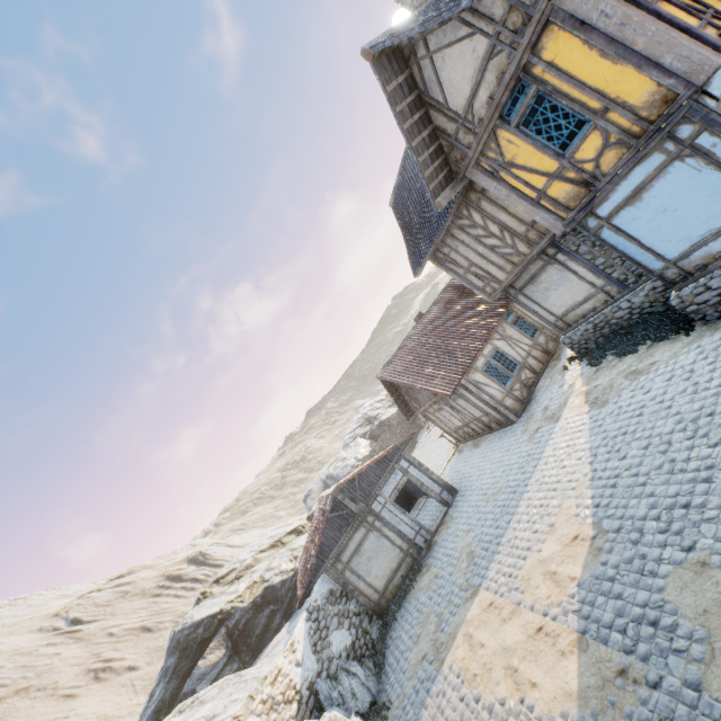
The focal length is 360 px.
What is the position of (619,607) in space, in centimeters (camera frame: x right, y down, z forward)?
(429, 410, 598)

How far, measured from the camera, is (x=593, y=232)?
8875mm

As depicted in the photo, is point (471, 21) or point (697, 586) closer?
point (697, 586)

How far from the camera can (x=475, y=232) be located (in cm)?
1212

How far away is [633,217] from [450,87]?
518 centimetres

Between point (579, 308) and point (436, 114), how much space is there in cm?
801

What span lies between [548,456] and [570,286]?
5.71 m

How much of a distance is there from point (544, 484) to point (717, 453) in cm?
461

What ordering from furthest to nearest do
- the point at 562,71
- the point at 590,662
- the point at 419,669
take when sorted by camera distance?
the point at 419,669 → the point at 562,71 → the point at 590,662

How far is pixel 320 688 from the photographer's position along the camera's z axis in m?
10.8

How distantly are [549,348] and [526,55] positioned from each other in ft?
40.6

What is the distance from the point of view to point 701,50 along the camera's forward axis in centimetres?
595

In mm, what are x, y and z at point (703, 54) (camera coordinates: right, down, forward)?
(5613, -5004, 5898)

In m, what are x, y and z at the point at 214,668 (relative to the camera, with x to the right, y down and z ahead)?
(-8.09, 17.08, 19.98)

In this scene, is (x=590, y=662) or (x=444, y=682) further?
(x=444, y=682)

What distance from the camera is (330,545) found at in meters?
14.4

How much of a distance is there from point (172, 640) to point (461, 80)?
3039 centimetres

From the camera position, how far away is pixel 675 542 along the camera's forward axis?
19.2ft

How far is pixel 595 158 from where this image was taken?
782 centimetres

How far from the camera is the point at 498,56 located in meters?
7.49

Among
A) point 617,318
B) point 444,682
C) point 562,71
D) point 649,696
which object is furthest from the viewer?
point 617,318

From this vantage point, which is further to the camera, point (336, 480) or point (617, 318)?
point (336, 480)

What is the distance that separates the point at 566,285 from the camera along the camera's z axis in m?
12.2
